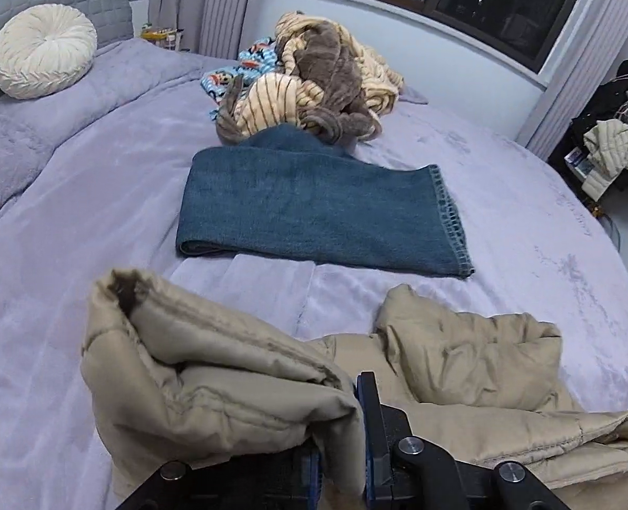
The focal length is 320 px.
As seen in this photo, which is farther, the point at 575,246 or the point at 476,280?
the point at 575,246

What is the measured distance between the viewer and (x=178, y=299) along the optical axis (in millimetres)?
68

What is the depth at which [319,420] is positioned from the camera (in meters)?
0.068

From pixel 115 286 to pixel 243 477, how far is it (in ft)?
0.174

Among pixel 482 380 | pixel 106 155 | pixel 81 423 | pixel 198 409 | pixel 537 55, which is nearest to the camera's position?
pixel 198 409

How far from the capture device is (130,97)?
0.767 m

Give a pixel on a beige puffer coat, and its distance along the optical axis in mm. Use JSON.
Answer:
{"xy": [472, 360], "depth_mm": 312}

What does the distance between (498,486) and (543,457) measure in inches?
6.05

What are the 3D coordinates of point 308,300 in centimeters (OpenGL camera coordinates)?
(-0.7, -5.5, -39.1)

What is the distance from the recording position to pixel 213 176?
0.466 m

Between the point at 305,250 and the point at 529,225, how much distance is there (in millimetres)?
595

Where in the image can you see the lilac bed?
(50, 254)

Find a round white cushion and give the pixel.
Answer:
(42,52)

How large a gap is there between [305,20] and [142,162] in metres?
0.555

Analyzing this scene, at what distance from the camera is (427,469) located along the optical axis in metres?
0.058

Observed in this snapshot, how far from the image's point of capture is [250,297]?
36.8 centimetres

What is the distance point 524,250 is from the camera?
1.945ft

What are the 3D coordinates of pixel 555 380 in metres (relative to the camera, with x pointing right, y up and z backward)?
(0.304, -0.151, -0.304)

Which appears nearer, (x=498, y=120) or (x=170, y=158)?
(x=170, y=158)

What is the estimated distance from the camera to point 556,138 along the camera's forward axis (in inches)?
50.62
